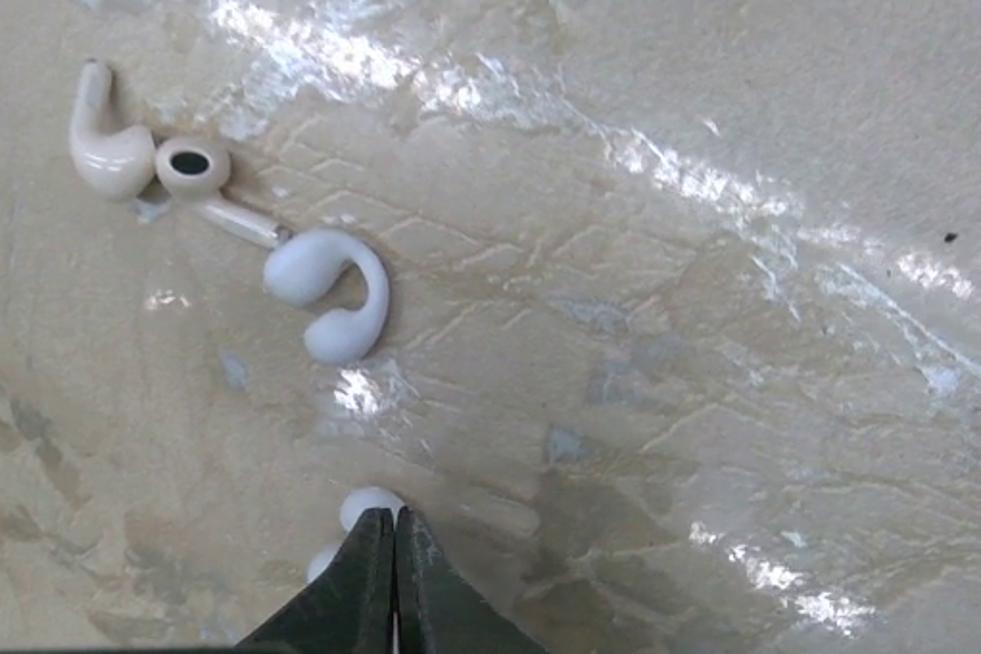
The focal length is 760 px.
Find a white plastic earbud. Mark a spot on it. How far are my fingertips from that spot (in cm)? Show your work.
Where the fingertips would meet: at (395, 526), depth ≈ 14.9 cm
White plastic earbud: at (112, 163), depth ≈ 15.8 cm
Forward = object depth - fingertip depth = 15.8 - 14.9 = 0.9 cm
Right of the fingertips ≈ -6.0 cm
Down from the fingertips ≈ -7.5 cm
Distance = sqrt(forward^2 + right^2 + down^2) = sqrt(0.9^2 + (-6.0)^2 + (-7.5)^2) = 9.6 cm
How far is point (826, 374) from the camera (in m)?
0.14
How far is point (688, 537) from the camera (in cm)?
15.0
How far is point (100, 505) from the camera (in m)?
0.19
